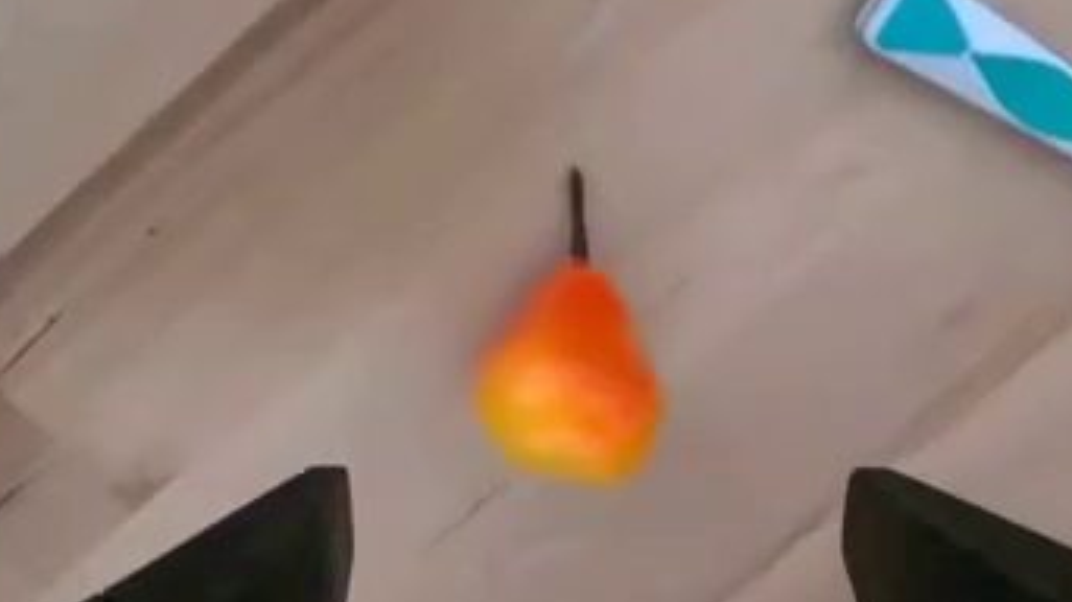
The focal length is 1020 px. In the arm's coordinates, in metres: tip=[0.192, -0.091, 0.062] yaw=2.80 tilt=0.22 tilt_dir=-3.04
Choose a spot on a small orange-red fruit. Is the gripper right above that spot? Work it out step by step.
Small orange-red fruit: pixel (568, 387)
Spot straight below the gripper: (528, 406)
Offset right in the image ~ 0.006 m
Offset up in the image ~ 0.003 m
Image right, in the arm's axes = (cos(yaw), sin(yaw)) = (cos(2.80), sin(2.80)) = (-0.942, 0.335)
Image up, in the arm's axes = (-sin(yaw), cos(yaw)) = (-0.335, -0.942)
Move = offset right * image right + offset up * image up = 0.006 * (-0.942, 0.335) + 0.003 * (-0.335, -0.942) = (-0.007, -0.001) m
Target = tip + move = (0.192, -0.091) + (-0.007, -0.001) = (0.185, -0.092) m
Length of the move = sqrt((-0.007)**2 + (-0.001)**2) = 0.007 m
Lined up (within 0.02 m)? 0.007 < 0.02, so yes
